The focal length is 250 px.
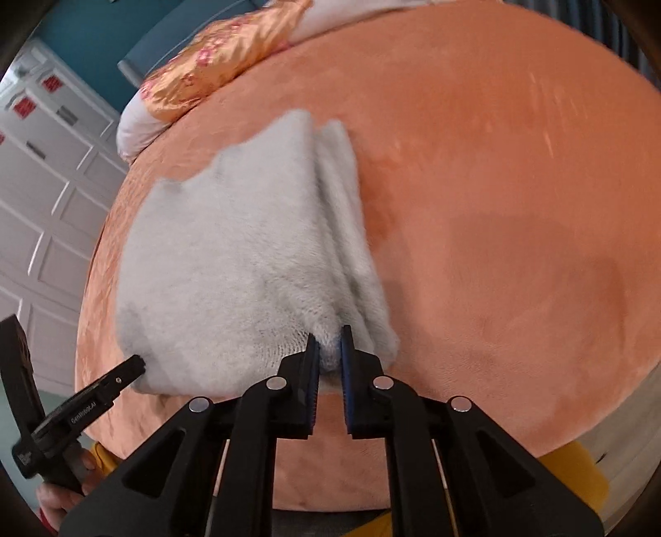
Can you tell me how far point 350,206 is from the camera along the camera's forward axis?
17.1 centimetres

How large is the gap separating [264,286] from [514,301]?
0.153m

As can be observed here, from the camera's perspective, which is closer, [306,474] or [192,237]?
[306,474]

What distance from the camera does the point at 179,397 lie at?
208 mm

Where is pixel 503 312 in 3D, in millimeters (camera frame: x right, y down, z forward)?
(104, 25, 127)

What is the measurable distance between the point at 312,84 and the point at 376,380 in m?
0.443

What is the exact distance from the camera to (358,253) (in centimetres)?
15.6

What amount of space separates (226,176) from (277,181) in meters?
0.073

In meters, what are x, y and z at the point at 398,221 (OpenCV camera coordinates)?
(0.050, -0.037, 0.181)

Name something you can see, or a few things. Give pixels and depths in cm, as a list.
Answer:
- folded layers (347, 231): 16.2 cm

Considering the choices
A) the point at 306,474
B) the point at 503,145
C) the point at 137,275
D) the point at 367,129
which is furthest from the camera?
the point at 367,129

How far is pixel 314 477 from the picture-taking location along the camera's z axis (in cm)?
13.3

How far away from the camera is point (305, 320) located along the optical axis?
0.125 m

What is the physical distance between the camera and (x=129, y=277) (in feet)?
0.662

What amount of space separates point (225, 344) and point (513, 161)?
0.846ft

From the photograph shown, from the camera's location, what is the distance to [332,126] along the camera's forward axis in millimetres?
225

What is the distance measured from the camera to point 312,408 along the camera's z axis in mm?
74
